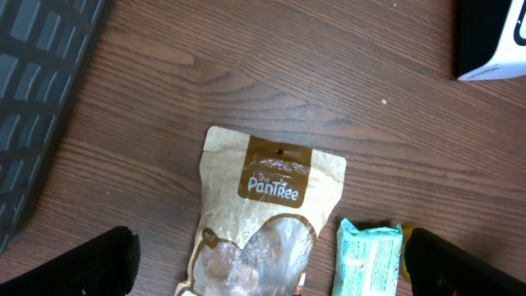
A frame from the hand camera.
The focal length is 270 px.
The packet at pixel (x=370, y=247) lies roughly 0.24 metres from the fingertips.
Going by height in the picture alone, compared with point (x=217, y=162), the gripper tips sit lower.
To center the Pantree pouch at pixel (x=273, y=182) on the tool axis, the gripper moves 0.01 metres to the right and 0.08 metres down.
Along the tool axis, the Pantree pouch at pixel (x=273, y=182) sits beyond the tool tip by 0.16 metres.
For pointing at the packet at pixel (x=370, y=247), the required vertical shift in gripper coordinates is down.
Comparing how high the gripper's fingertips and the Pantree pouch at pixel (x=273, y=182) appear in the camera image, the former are lower.
